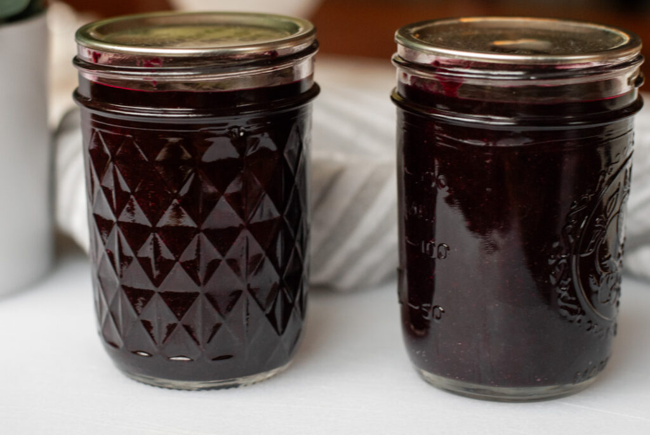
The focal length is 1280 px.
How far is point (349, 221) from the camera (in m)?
0.420
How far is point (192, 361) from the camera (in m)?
0.365
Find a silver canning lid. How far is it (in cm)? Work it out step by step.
Position in the image: (516, 40)
Edge pixels: (395, 38), (639, 44)
Size in pixels = √((639 - 395)² + (44 - 38)²) = 244 px
Real size ≈ 6.8 cm
Depth = focal length · real size / size in pixels = 1280 · 6.8 / 244 = 35.7 cm
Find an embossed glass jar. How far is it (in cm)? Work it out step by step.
Position in the image: (512, 199)
Edge pixels: (504, 399), (517, 18)
Size in pixels = √((517 - 504)² + (399 - 18)²) = 381 px
Real size ≈ 10.4 cm
Depth = focal length · real size / size in pixels = 1280 · 10.4 / 381 = 34.9 cm
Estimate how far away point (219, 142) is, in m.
0.344
